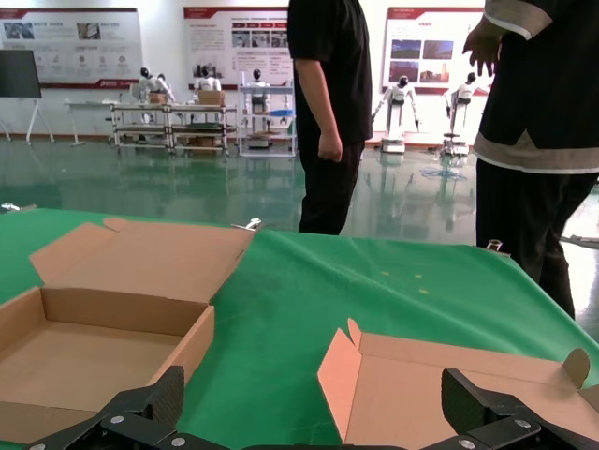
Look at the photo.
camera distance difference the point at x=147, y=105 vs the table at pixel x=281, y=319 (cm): 366
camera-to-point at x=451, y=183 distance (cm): 369
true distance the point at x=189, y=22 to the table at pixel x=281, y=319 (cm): 494
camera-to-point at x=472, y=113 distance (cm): 460
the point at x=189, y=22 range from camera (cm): 448
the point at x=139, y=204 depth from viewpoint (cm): 271
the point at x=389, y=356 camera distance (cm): 46
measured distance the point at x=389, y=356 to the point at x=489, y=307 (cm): 22
